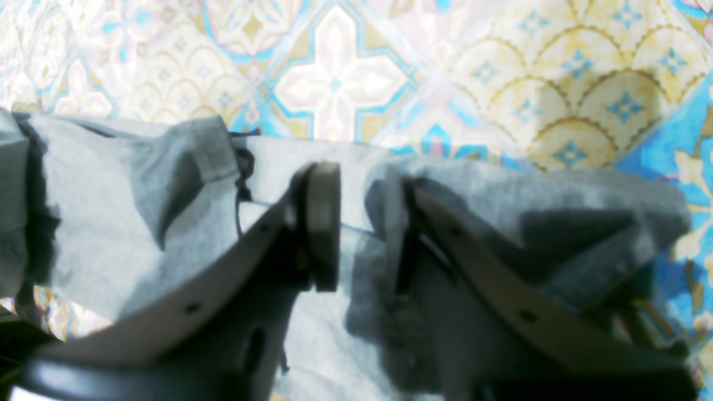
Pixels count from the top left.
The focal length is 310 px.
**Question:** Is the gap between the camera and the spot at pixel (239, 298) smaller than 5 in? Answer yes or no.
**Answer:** Yes

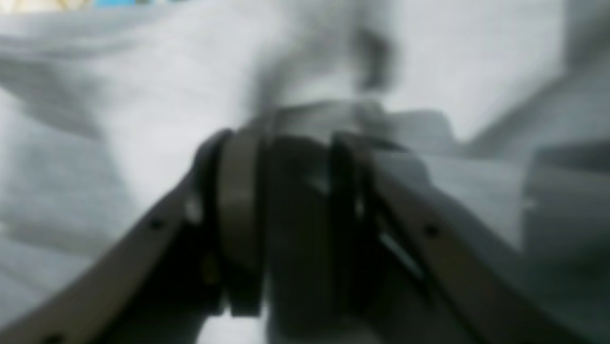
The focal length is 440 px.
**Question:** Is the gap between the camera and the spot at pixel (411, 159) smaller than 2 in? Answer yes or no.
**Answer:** No

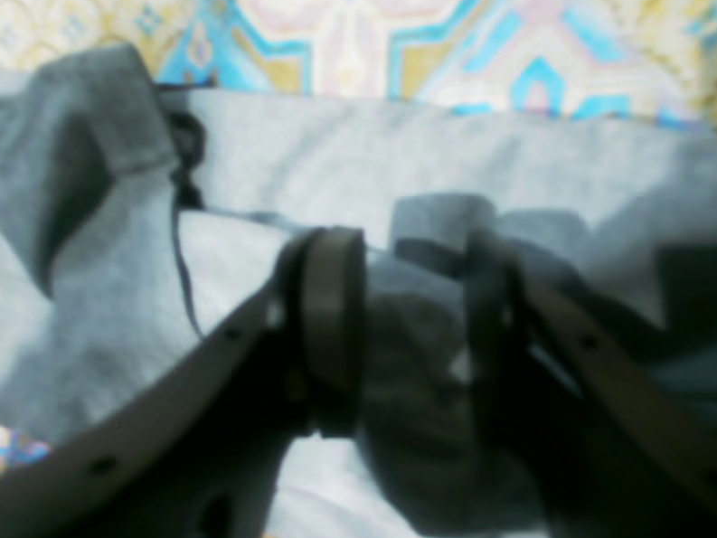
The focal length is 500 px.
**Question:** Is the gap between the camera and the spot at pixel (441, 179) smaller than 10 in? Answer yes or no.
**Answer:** Yes

